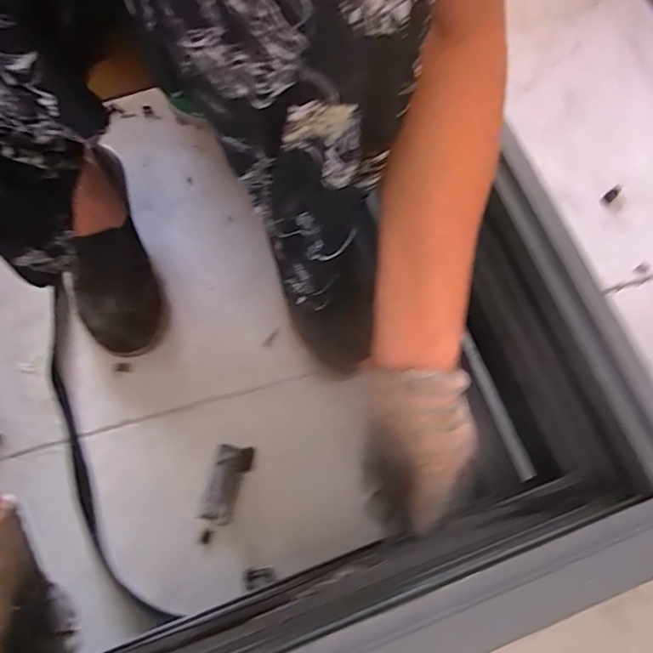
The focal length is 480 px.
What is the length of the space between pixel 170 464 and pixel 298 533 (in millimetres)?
153

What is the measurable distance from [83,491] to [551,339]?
47.1cm

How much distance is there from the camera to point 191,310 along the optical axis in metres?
0.578

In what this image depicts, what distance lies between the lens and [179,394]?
0.538 metres

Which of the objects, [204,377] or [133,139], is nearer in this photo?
[204,377]

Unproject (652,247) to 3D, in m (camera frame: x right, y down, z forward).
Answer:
(0.410, -0.100, 0.607)

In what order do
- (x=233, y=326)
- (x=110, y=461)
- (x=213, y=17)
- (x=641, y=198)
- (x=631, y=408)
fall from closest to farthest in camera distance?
(x=213, y=17)
(x=631, y=408)
(x=110, y=461)
(x=233, y=326)
(x=641, y=198)

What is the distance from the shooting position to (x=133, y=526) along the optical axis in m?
0.497

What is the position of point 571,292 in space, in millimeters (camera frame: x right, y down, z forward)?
(174, -24, 342)

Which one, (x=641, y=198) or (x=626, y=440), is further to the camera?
(x=641, y=198)

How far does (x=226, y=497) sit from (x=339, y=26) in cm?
44.6

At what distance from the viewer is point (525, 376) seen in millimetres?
390

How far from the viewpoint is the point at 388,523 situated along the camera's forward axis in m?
0.358

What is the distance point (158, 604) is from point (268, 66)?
49.1 cm

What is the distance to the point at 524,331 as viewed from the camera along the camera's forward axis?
1.278 ft

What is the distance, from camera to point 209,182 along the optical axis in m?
0.619

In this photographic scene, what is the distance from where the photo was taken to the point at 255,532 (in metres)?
0.500

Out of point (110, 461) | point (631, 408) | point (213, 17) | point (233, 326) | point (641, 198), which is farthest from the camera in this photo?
point (641, 198)

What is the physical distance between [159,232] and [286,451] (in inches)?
12.22

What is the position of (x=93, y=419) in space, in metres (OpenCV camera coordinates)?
(-0.251, 0.101, 0.521)

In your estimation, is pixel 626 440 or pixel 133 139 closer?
pixel 626 440

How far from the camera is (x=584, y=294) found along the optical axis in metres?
0.339

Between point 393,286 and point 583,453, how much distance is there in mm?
196
